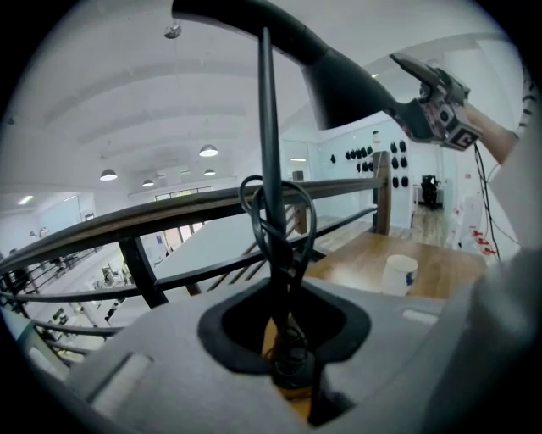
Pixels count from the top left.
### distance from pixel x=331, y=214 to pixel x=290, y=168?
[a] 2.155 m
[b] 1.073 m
a

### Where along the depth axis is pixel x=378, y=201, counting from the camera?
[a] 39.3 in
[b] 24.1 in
a

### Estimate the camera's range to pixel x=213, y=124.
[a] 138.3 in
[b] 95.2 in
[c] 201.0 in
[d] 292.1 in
a

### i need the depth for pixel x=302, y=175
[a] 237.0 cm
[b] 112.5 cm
a

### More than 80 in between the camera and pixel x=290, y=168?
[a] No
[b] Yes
b

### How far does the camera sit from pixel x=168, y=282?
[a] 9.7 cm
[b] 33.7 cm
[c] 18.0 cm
b

